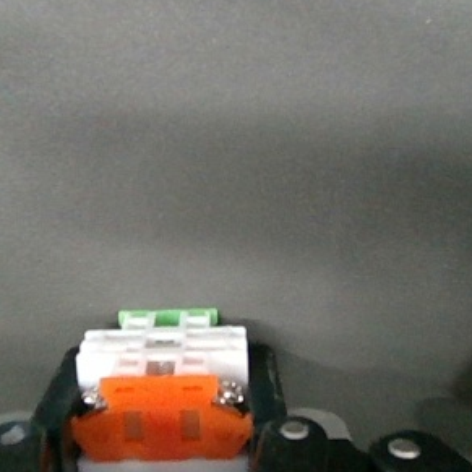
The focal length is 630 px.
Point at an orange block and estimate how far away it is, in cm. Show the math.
Pixel: (158, 417)
Endpoints: (72, 420), (248, 416)
Size in pixels = sqrt((248 - 72)^2 + (420 - 416)^2) = 176 px
Actual size ≈ 3.6 cm
Depth = focal length * actual size / size in pixels = 630 * 3.6 / 176 = 12.9 cm
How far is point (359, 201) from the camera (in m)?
0.144
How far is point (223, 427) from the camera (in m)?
0.124
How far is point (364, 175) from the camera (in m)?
0.142
